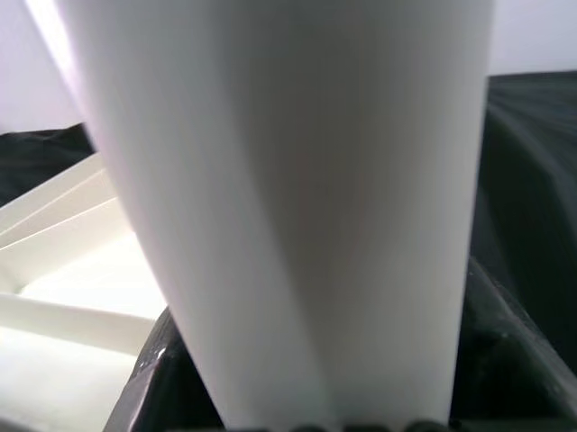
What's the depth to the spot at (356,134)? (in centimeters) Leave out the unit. 4.5
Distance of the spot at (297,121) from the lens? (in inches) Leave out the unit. 1.8
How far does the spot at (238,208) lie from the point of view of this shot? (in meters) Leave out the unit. 0.052
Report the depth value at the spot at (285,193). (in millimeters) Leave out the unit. 49
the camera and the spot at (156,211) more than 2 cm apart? yes
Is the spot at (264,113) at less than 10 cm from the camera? yes
